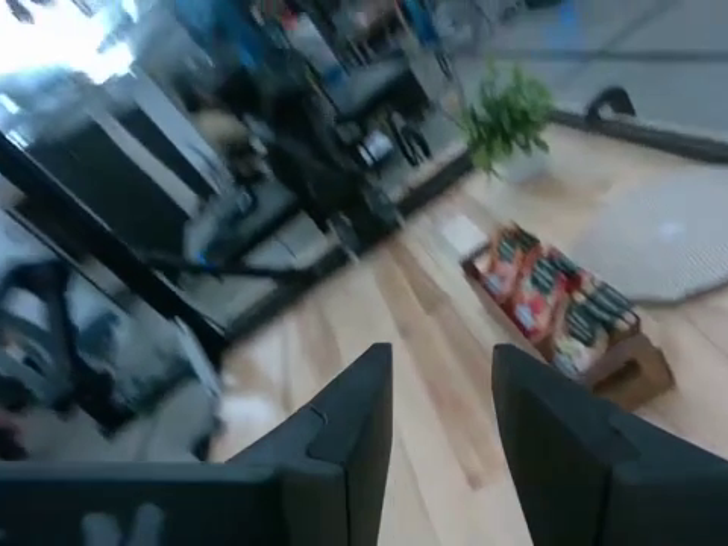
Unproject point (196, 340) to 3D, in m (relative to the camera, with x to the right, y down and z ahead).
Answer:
(-0.293, 0.119, 0.887)

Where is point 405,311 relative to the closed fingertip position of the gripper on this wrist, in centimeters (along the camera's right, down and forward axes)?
(4.1, 3.4, 56.7)

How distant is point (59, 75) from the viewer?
147.71 inches

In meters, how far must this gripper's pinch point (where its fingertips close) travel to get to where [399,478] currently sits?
0.400

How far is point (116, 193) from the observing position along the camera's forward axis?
3.897 metres

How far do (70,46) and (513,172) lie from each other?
4.234 metres

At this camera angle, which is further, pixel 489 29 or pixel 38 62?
pixel 489 29

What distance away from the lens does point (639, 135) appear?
61.6 cm

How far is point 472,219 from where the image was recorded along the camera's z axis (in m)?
0.748

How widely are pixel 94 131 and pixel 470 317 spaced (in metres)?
4.081

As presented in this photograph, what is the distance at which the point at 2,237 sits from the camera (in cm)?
378.8

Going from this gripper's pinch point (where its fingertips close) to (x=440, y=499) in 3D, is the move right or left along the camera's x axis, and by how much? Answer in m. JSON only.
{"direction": "right", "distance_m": 0.049}

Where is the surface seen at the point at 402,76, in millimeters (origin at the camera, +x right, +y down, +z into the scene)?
(99, -491, 1230)

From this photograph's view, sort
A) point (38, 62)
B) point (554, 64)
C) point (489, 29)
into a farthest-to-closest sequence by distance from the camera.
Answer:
point (489, 29) > point (38, 62) > point (554, 64)

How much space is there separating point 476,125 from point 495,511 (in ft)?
1.709

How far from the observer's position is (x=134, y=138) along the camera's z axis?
3.970m

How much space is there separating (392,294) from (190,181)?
3.792 meters

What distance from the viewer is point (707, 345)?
0.372 metres

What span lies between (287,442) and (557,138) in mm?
807

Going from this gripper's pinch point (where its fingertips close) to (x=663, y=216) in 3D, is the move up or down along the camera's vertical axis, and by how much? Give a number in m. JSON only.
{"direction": "up", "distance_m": 0.079}

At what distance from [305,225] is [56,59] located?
3611mm

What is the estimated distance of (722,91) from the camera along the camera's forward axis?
1.984 m

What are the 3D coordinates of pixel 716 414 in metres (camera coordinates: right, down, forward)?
(0.251, 0.101, 0.331)

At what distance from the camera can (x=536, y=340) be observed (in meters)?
0.429

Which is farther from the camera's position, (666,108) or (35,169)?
(666,108)

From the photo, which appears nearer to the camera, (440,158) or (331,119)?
(331,119)

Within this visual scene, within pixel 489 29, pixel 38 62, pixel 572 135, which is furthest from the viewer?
pixel 489 29
